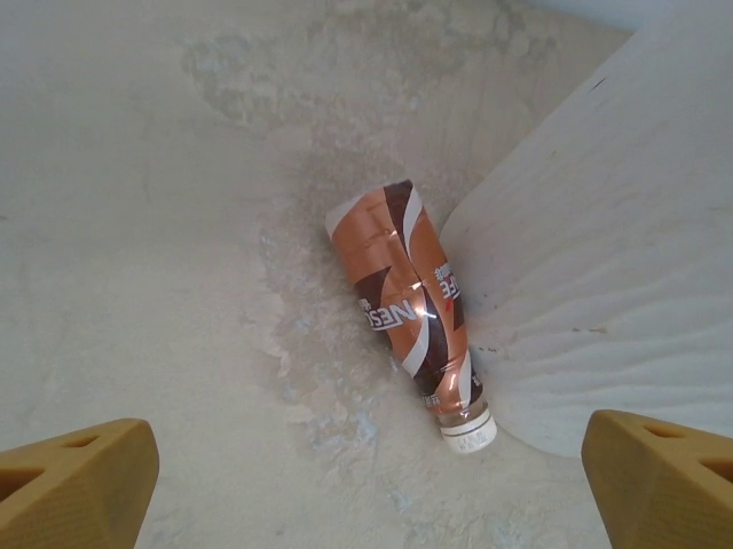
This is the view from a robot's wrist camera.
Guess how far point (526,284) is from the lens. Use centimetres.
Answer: 22.5 cm
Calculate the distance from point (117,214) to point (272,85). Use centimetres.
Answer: 14.4 cm
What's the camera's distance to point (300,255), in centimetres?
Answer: 28.5 cm
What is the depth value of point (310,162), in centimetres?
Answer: 31.1 cm
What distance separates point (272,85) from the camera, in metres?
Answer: 0.320 m
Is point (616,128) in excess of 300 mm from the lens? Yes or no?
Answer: No
